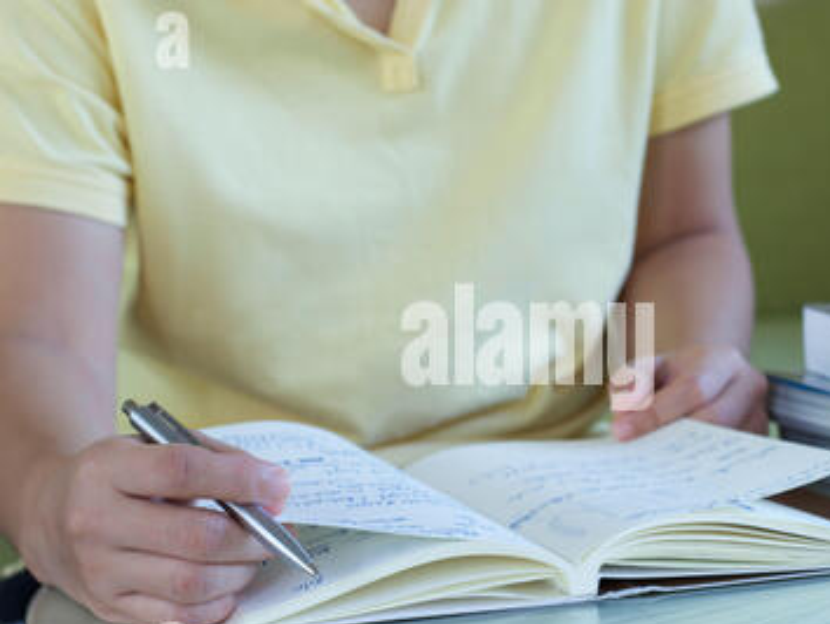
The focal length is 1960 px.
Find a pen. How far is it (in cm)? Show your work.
Position in the image: (242, 514)
Opposite edges: (130, 399), (315, 575)
Span in pixels = √((315 − 130)² + (575 − 399)²) = 255 px
Real span ≈ 9.8 cm
Depth = focal length × real span / span in pixels = 1960 × 9.8 / 255 = 75.3 cm
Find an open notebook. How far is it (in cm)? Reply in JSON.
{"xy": [538, 526], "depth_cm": 82.9}
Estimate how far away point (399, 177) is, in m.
1.181
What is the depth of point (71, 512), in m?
0.784
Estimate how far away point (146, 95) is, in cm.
109.7
